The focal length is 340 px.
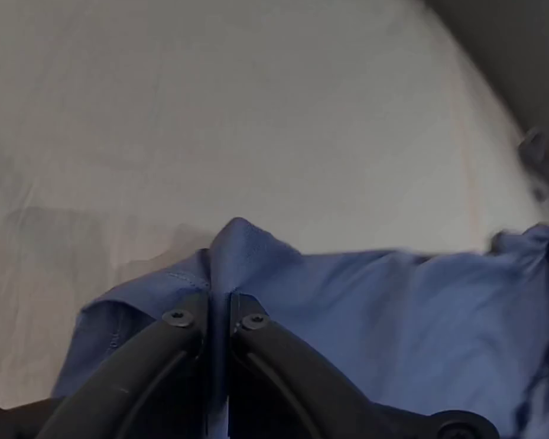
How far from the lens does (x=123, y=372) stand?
0.07 metres

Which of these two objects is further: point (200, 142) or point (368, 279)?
point (368, 279)

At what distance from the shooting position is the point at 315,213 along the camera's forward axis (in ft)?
0.76

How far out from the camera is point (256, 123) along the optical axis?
0.772 feet

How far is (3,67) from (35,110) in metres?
0.04

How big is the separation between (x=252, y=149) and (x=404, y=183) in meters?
0.17

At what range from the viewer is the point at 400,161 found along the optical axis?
1.076 feet

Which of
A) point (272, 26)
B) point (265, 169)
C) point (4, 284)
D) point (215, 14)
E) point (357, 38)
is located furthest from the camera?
point (357, 38)

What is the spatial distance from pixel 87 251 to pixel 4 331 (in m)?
0.05

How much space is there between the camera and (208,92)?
0.22m

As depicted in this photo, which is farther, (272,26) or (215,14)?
(272,26)

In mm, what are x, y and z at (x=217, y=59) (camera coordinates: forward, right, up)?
(240, -43, 125)

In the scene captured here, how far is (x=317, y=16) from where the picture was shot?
377 mm

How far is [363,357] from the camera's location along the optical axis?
209 mm

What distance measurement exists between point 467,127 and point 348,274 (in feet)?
1.44

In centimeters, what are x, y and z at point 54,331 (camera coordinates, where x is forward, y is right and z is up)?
(12.0, -9.1, -5.3)

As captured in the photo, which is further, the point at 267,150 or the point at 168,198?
the point at 267,150

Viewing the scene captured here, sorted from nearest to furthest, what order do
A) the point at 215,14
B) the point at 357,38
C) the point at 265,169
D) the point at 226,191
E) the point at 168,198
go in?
the point at 168,198 < the point at 226,191 < the point at 265,169 < the point at 215,14 < the point at 357,38

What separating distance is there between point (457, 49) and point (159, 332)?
3.423 ft

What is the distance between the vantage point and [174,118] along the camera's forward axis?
19.6 cm

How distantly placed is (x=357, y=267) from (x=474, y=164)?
0.35 metres

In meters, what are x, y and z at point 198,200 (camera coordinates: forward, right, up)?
(0.185, -0.042, 0.010)

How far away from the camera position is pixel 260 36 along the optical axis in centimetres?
28.6
